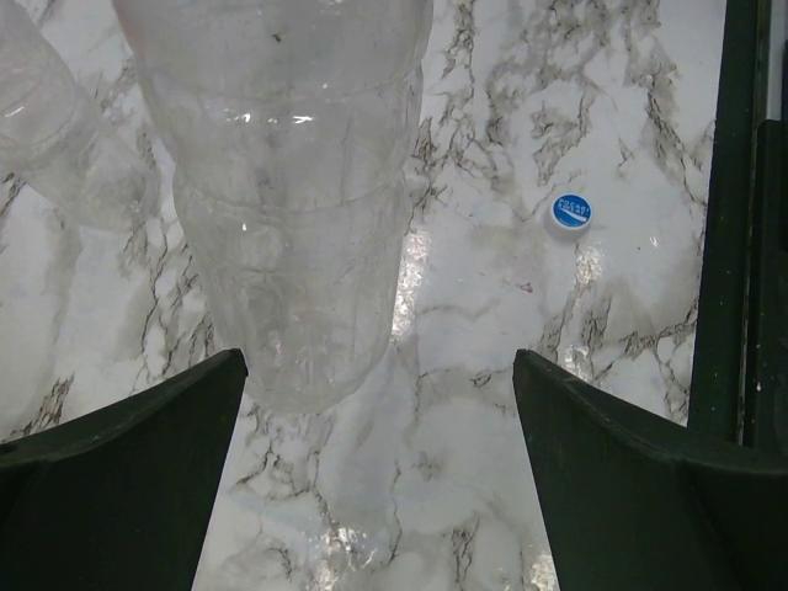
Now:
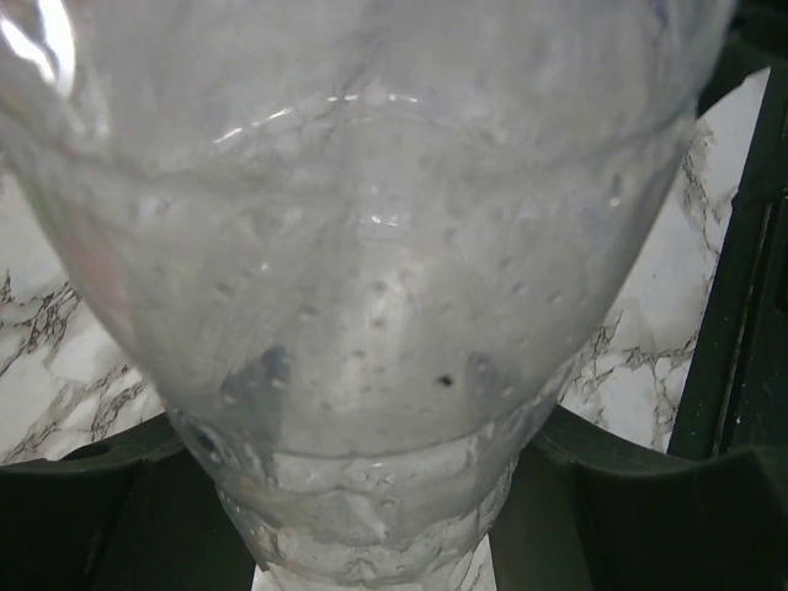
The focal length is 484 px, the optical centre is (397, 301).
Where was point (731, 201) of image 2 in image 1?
[710, 139]
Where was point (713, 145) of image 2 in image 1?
[678, 81]
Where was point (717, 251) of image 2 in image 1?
[703, 202]
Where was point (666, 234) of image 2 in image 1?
[644, 197]
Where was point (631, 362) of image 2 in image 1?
[630, 351]
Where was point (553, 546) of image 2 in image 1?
on the gripper
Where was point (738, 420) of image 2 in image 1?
[758, 387]
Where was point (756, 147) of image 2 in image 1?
[728, 68]
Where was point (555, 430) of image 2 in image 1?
on the gripper
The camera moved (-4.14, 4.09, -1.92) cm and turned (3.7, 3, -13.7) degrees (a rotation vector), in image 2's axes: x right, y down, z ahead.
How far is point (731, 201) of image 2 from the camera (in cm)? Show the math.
In image 1: (710, 139)
Lens distortion: small
With the camera's turn undone = (710, 139) rotated by (-3.7, -3, 13.7) degrees = (695, 249)
Disparity in y = 249 - 201 = 48 px
Pixels from centre = 249 - 301 = -52 px
Depth = (focal length × move down - pixels from centre × move ahead) / disparity = (484 × 4.09 - (-52) × (-1.92)) / 48 = (1979.56 - 99.84) / 48 = 1879.72 / 48 = 39.2 cm
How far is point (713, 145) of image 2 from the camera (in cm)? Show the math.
In image 1: (678, 81)
Lens distortion: small
With the camera's turn undone = (678, 81) rotated by (-3.7, -3, 13.7) degrees = (677, 189)
Disparity in y = 189 - 145 = 44 px
Pixels from centre = 189 - 301 = -112 px
Depth = (focal length × move down - pixels from centre × move ahead) / disparity = (484 × 4.09 - (-112) × (-1.92)) / 44 = (1979.56 - 215.04) / 44 = 1764.52 / 44 = 40.1 cm
